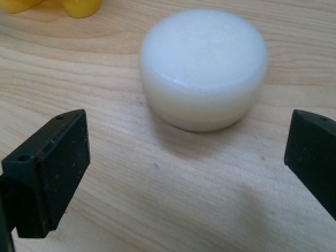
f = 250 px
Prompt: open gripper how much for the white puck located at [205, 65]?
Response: 6.1 centimeters

